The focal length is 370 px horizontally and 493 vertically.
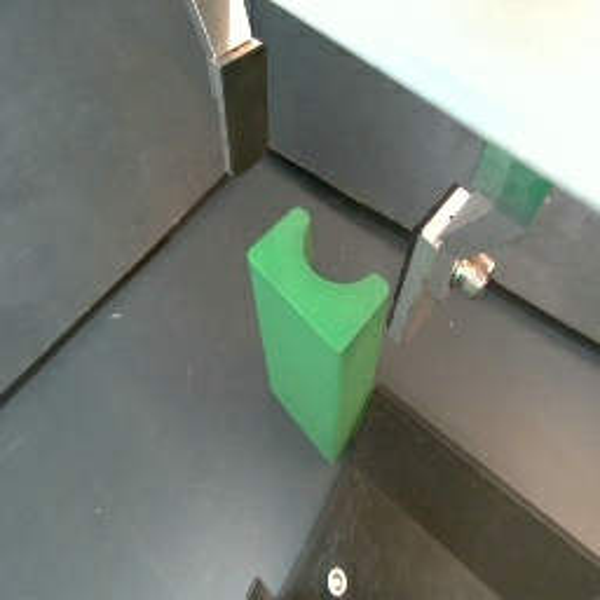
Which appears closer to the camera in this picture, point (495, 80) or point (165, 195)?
point (495, 80)

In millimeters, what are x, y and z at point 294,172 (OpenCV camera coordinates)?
(1, -95, 355)

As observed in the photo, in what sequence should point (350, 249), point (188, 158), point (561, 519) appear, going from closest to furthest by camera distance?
1. point (561, 519)
2. point (350, 249)
3. point (188, 158)

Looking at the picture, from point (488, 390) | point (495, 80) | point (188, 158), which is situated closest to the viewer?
point (495, 80)

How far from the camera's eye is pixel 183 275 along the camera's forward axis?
0.992ft

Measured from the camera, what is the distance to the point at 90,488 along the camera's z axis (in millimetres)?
226

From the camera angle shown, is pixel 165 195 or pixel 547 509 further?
pixel 165 195

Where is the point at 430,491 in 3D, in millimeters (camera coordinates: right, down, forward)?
(74, 76, 196)

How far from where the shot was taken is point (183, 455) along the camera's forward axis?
23.3 centimetres

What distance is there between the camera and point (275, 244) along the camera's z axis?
17.4cm

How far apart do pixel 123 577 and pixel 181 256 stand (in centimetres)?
18.2

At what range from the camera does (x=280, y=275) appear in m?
0.165

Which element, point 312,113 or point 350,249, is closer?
point 350,249

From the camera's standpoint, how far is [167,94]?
31.7 cm

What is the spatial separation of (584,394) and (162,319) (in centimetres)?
29.7

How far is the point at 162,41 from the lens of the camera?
315 millimetres

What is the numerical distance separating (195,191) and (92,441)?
176 mm

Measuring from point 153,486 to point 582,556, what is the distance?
0.225 m

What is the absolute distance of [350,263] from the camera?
0.299 m

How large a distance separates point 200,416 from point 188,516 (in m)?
0.048

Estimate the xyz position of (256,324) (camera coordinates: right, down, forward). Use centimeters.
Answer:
(-2.7, 1.2, 27.7)

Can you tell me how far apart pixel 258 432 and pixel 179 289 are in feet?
0.379

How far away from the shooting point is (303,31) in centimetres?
33.1
